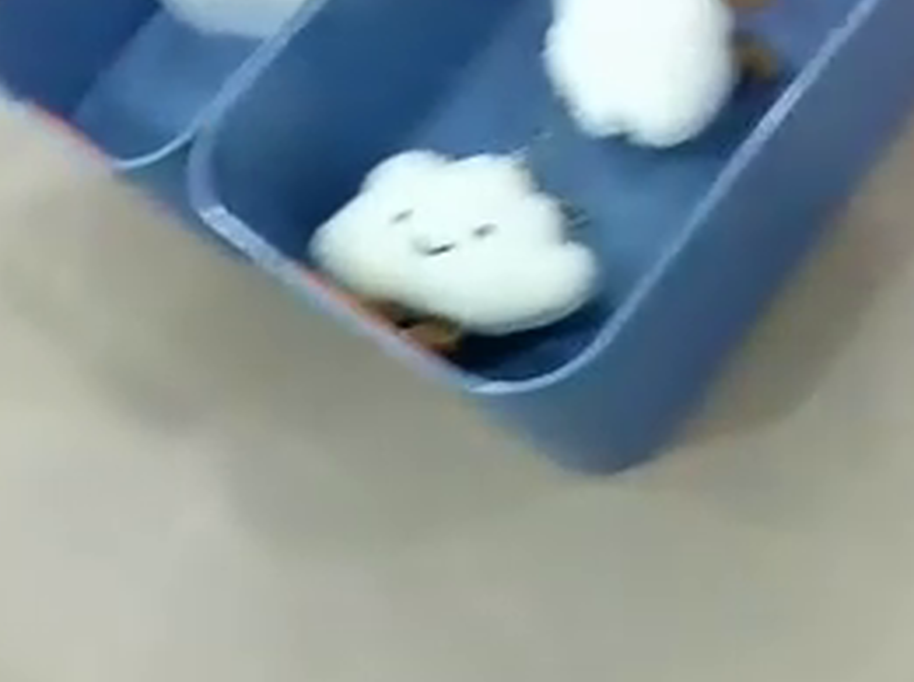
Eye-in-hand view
The smiling plush @ column 453, row 243 is roughly 3.9in across.
The smiling plush @ column 453, row 243 lies at roughly 17.8in from the camera.
